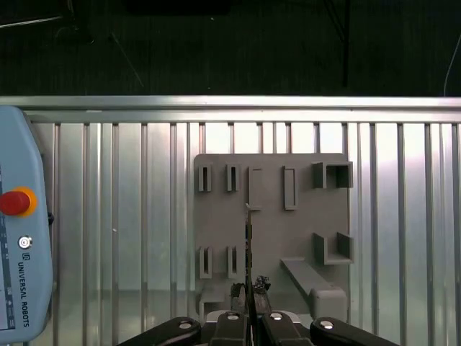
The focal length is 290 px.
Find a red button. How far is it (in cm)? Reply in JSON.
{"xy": [15, 202], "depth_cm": 33.0}
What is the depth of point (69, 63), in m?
1.199
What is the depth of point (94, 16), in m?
1.205
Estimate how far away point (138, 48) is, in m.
1.205
